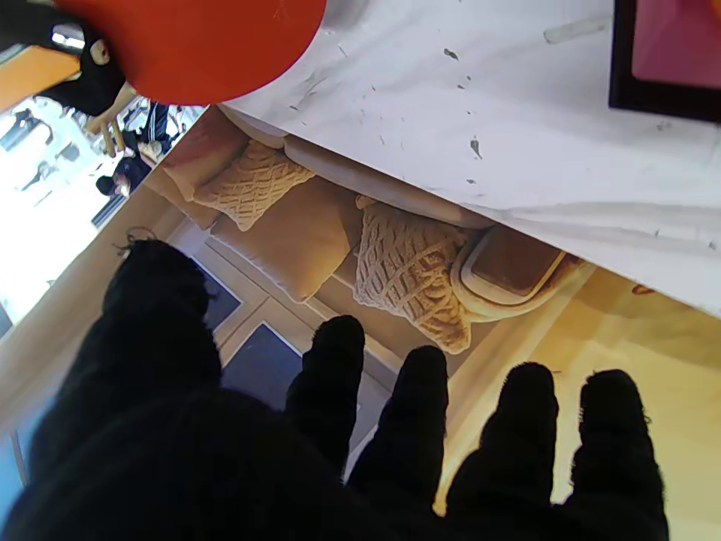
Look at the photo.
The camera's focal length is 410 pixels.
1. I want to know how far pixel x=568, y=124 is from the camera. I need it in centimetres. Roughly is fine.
Its depth is about 28 centimetres.
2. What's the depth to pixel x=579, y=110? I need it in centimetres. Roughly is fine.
Estimated at 26 centimetres.
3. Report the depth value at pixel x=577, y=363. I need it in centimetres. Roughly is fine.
Pixel x=577, y=363 sits about 43 centimetres away.
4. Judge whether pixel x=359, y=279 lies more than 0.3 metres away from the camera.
Yes
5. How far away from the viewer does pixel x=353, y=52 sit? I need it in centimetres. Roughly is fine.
I'd say 37 centimetres.
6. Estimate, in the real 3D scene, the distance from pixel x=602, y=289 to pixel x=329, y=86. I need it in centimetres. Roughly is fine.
38 centimetres or so.
